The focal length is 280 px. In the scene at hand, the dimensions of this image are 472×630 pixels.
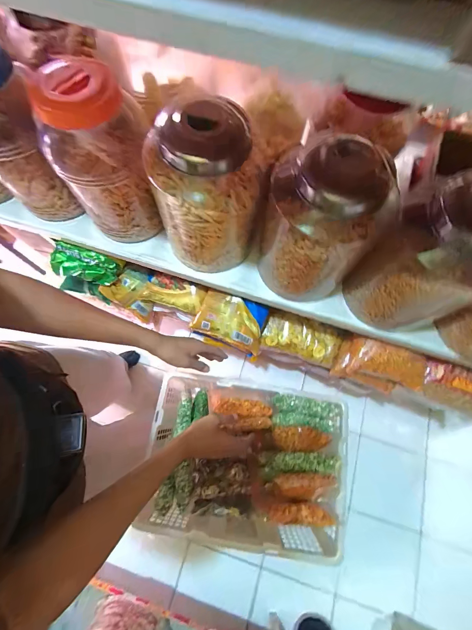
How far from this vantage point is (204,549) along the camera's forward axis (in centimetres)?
111.0

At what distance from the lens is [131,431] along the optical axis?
76.9 cm

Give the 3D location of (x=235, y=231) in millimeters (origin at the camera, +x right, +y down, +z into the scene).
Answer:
(-2, -200, 661)

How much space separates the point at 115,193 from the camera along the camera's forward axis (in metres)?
0.663

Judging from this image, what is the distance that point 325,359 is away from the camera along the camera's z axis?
3.043 ft

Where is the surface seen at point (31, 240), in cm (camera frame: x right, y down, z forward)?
(-76.4, -27.6, 102.6)

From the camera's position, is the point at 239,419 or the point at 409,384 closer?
the point at 239,419

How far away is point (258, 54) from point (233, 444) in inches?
22.35

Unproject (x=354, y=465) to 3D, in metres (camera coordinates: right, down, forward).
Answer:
(0.525, 0.669, 1.221)

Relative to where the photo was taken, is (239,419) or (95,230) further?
(95,230)

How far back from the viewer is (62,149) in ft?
1.957

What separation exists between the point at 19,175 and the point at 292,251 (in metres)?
0.740

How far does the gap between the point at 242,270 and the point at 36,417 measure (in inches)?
23.61

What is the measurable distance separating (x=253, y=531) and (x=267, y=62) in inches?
32.18

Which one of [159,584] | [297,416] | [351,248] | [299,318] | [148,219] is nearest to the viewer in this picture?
[351,248]

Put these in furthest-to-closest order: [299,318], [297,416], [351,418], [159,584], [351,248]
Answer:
1. [351,418]
2. [159,584]
3. [299,318]
4. [297,416]
5. [351,248]

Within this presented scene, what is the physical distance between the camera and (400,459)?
1167 millimetres

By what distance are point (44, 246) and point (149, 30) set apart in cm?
100.9

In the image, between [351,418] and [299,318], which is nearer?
[299,318]

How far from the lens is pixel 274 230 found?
66.4cm

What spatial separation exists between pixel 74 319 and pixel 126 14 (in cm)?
35.9

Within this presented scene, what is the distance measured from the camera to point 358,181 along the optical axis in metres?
0.510

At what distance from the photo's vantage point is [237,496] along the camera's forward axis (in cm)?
64.9
